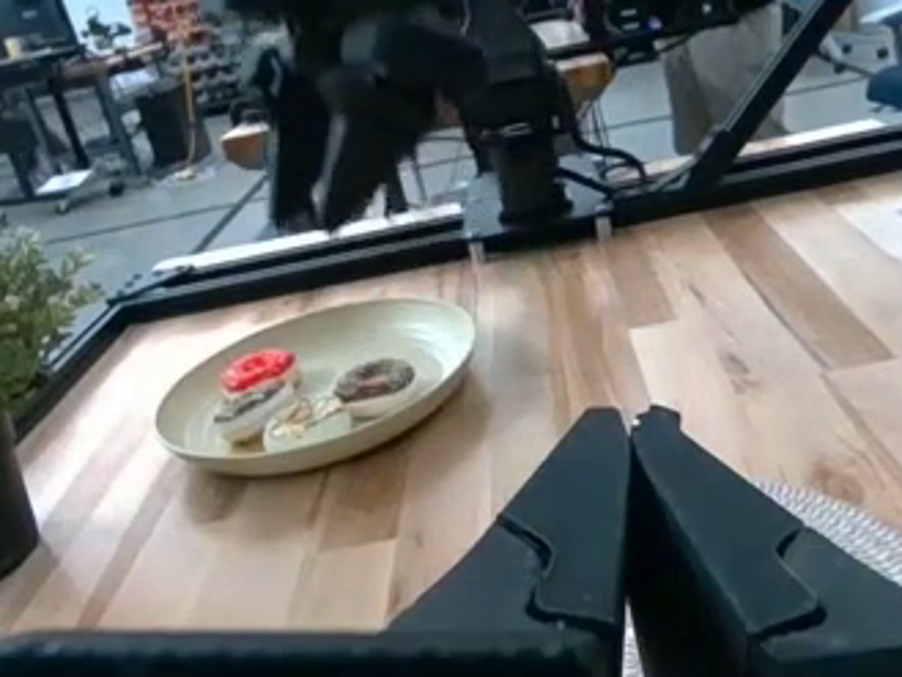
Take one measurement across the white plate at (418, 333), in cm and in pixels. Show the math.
True span ≈ 19.5 cm
Edges: (159, 438), (474, 341)
Span in the image = √((474 - 159)² + (438 - 341)²) = 330 px
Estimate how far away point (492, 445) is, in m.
0.48
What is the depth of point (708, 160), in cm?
79.3
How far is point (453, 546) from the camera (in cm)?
40.3
